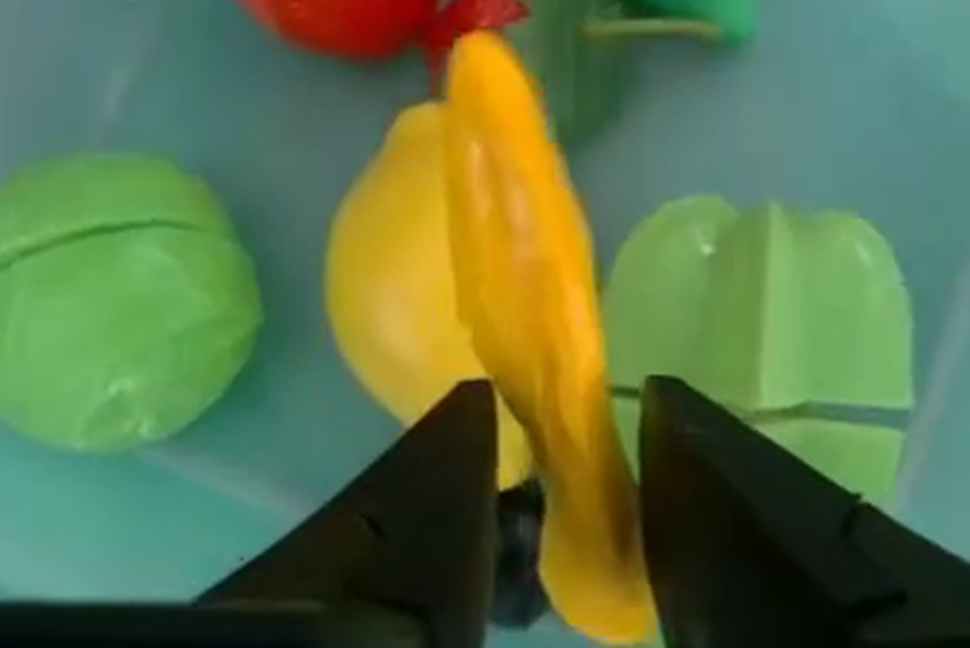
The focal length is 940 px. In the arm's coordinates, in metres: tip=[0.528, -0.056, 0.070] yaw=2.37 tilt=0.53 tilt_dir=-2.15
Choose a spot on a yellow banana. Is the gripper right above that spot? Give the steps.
Yellow banana: at (530, 329)
Going straight down, the gripper lands at: (571, 420)
Error right in the image ≈ -0.004 m
Error up in the image ≈ 0.010 m
Image right, in the arm's axes = (cos(yaw), sin(yaw)) = (cos(2.37), sin(2.37)) = (-0.717, 0.697)
Image up, in the arm's axes = (-sin(yaw), cos(yaw)) = (-0.697, -0.717)
Move = error right × image right + error up × image up = -0.004 × (-0.717, 0.697) + 0.010 × (-0.697, -0.717) = (-0.004, -0.010) m
Goal = tip + move = (0.528, -0.056) + (-0.004, -0.010) = (0.524, -0.066) m
Distance to move = √((-0.004)² + (-0.010)²) = 0.011 m
Lined up (within 0.02 m)? 0.011 < 0.02, so yes
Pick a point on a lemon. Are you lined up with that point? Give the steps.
Lemon: at (384, 292)
Going straight down, the gripper lands at: (571, 420)
Error right in the image ≈ -0.029 m
Error up in the image ≈ 0.019 m
Image right, in the arm's axes = (cos(yaw), sin(yaw)) = (cos(2.37), sin(2.37)) = (-0.717, 0.697)
Image up, in the arm's axes = (-sin(yaw), cos(yaw)) = (-0.697, -0.717)
Move = error right × image right + error up × image up = -0.029 × (-0.717, 0.697) + 0.019 × (-0.697, -0.717) = (0.008, -0.034) m
Goal = tip + move = (0.528, -0.056) + (0.008, -0.034) = (0.536, -0.090) m
Distance to move = √(0.008² + (-0.034)²) = 0.035 m
Lined up (within 0.02 m)? 0.035 ≥ 0.02, so no
